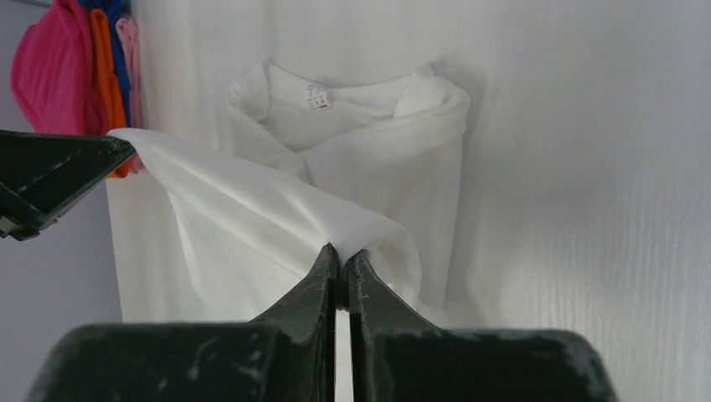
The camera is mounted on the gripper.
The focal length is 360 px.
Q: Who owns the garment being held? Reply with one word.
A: Unknown
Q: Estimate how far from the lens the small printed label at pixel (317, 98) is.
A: That's 26.2 cm.
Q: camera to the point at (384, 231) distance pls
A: Roughly 14.7 cm from the viewpoint.
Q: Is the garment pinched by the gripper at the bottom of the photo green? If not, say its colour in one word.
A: White
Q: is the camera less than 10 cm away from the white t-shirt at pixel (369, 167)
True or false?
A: False
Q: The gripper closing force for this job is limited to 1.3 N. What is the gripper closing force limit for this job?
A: 1.3 N
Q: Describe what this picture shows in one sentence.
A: Black grippers are holding a white garment over a pale surface, with a few brightly coloured cloths at the upper left.
